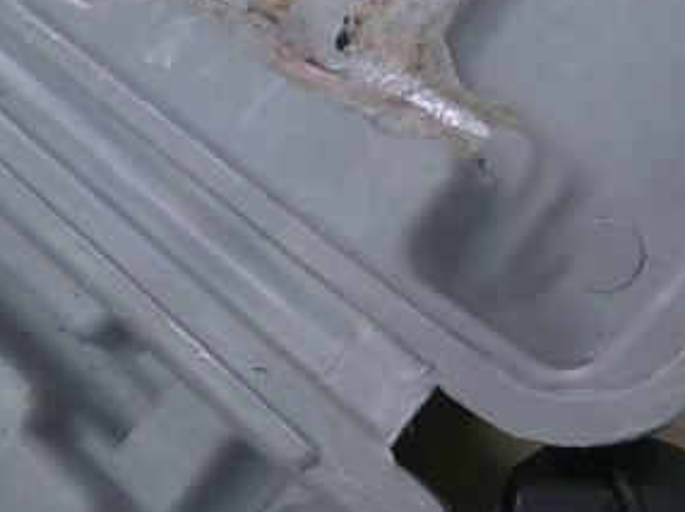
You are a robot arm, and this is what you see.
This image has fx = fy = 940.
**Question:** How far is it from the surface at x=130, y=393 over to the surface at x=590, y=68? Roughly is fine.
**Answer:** 0.06 m.

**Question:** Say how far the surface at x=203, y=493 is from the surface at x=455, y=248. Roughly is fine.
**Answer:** 0.04 m.

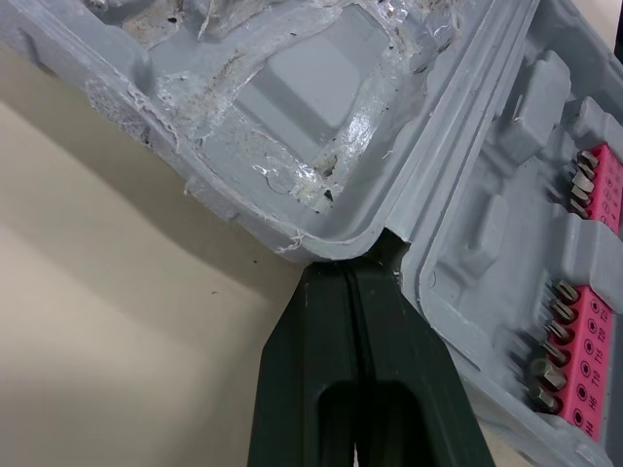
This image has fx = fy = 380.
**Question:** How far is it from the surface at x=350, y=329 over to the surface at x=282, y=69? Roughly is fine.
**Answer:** 0.08 m.

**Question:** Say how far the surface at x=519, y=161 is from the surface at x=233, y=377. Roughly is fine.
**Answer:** 0.13 m.

